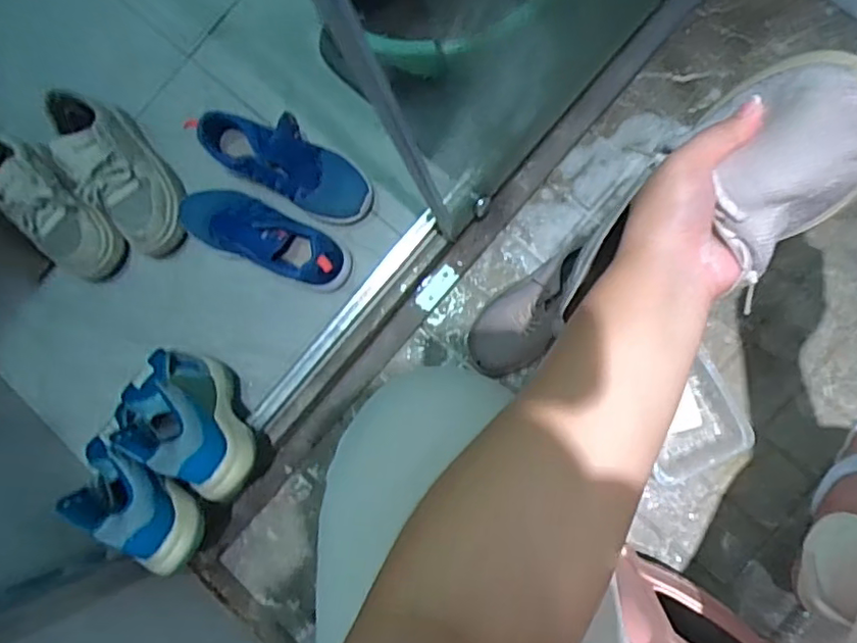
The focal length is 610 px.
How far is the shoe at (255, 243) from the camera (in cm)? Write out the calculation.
Edge pixels: (182, 201), (350, 270)
True size parallel to the image plane ≈ 26.7 cm
Size in the image = sqrt((350 - 182)^2 + (270 - 201)^2) = 182 px
Distance = focal length * true size / size in the image = 610 * 26.7 / 182 = 89.5 cm
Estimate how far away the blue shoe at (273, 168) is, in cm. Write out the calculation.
Edge pixels: (203, 113), (374, 201)
True size parallel to the image plane ≈ 27.8 cm
Size in the image = sqrt((374 - 203)^2 + (201 - 113)^2) = 192 px
Distance = focal length * true size / size in the image = 610 * 27.8 / 192 = 88.3 cm
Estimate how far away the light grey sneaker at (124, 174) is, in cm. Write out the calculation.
Edge pixels: (50, 90), (179, 246)
True size parallel to the image plane ≈ 30.4 cm
Size in the image = sqrt((179 - 50)^2 + (246 - 90)^2) = 202 px
Distance = focal length * true size / size in the image = 610 * 30.4 / 202 = 91.8 cm
